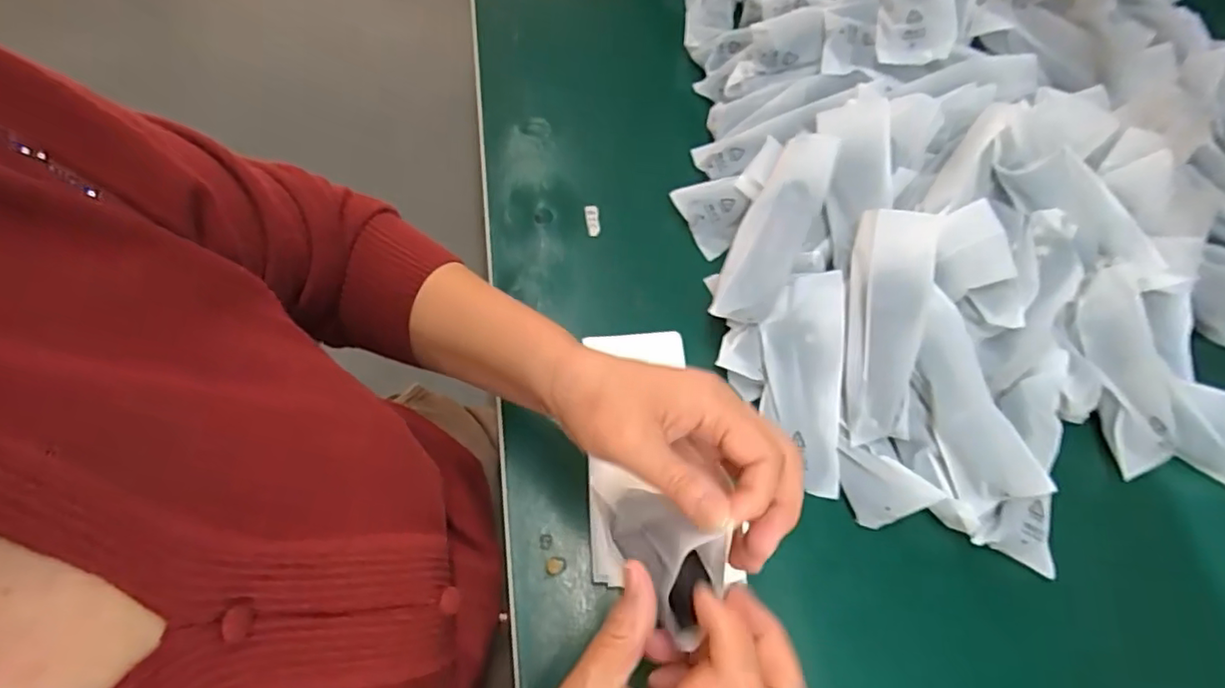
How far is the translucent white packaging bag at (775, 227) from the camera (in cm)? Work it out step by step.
Endpoints: (818, 134), (732, 320)
Real size ~ 15.0 cm
Apparent size = sqrt((818 - 732)**2 + (320 - 134)**2) = 205 px
Focal length ~ 620 px
Depth = focal length * real size / apparent size = 620 * 15.0 / 205 = 45.4 cm
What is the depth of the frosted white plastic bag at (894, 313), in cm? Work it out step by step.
Endpoints: (902, 210), (862, 445)
Real size ~ 15.8 cm
Apparent size = sqrt((902 - 862)**2 + (445 - 210)**2) = 238 px
Depth = focal length * real size / apparent size = 620 * 15.8 / 238 = 41.2 cm
